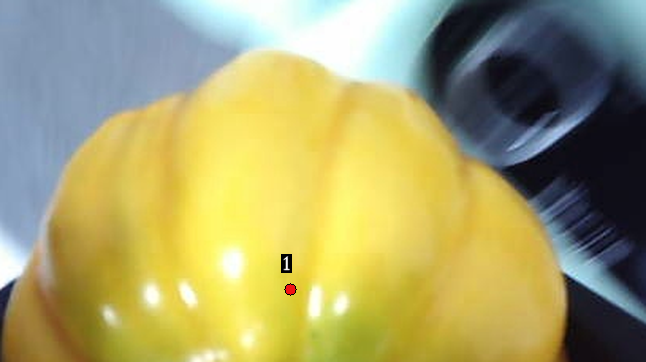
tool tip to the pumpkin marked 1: 5 cm
